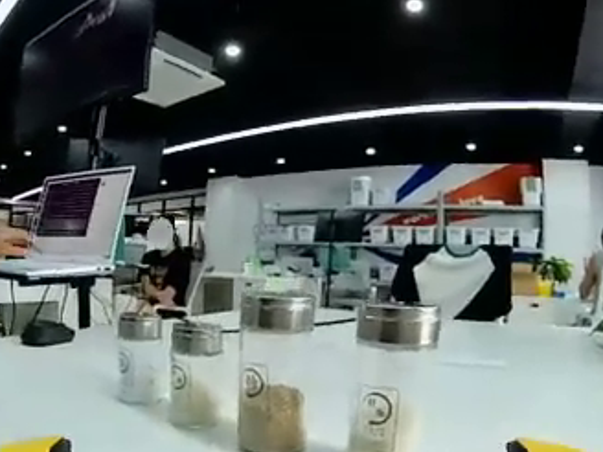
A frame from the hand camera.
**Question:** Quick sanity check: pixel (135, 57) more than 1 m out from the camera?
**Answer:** No.

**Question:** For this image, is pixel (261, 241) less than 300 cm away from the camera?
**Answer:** No.

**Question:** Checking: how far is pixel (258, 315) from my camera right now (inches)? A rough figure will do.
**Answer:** Approximately 10 in.

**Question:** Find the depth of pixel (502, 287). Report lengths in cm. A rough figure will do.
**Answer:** Approximately 109 cm.

